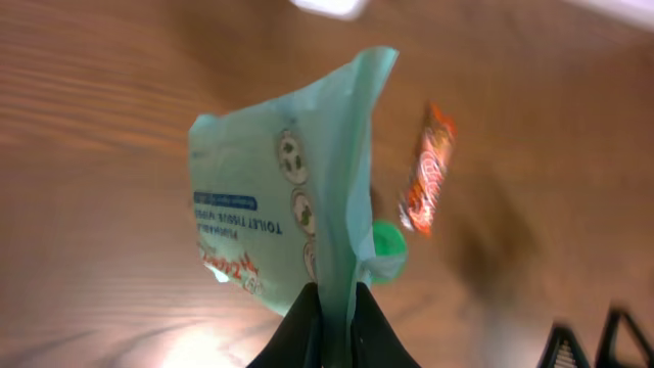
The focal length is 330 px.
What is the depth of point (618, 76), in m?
0.679
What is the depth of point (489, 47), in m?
0.551
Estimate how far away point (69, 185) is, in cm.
33.1
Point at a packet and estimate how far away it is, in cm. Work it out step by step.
Pixel: (419, 200)
Opposite edges: (412, 229), (442, 114)
Size in the image = sqrt((442 - 412)**2 + (229 - 114)**2) = 119 px
Physical size ~ 18.1 cm
Distance = focal length * physical size / size in the image = 330 * 18.1 / 119 = 50.2 cm
